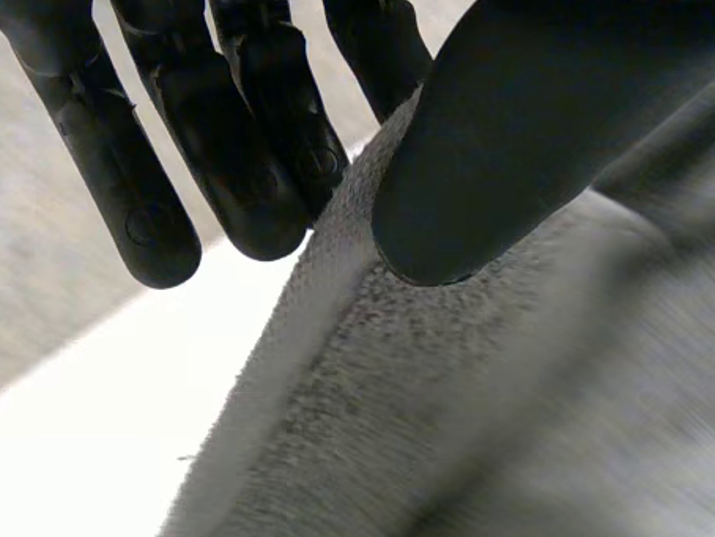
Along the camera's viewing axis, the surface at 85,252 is 57.7 centimeters out.
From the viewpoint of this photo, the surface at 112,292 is 59.5 centimeters away.
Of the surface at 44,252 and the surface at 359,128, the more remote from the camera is the surface at 359,128.
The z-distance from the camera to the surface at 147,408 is 44.2 centimeters.
